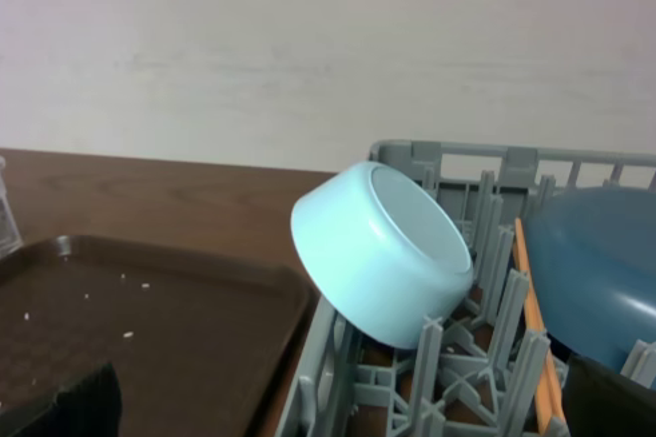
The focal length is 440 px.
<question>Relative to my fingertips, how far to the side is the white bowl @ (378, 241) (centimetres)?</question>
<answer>Right by 1.7 centimeters</answer>
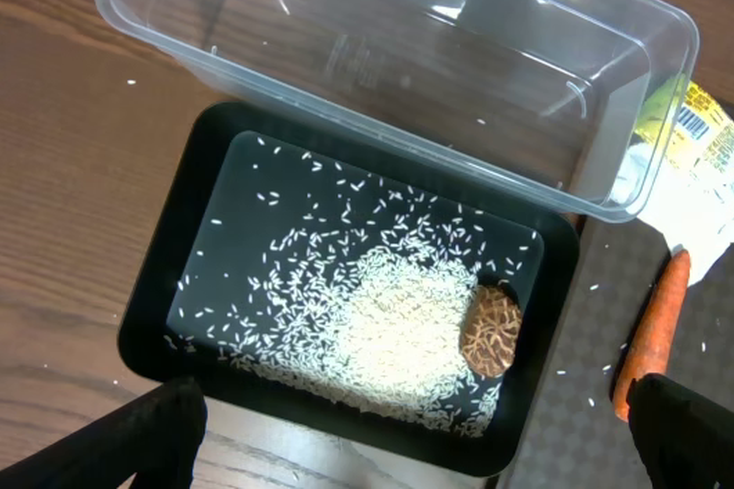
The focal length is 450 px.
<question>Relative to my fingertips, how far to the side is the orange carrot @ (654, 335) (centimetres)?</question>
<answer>Right by 17.5 centimeters</answer>
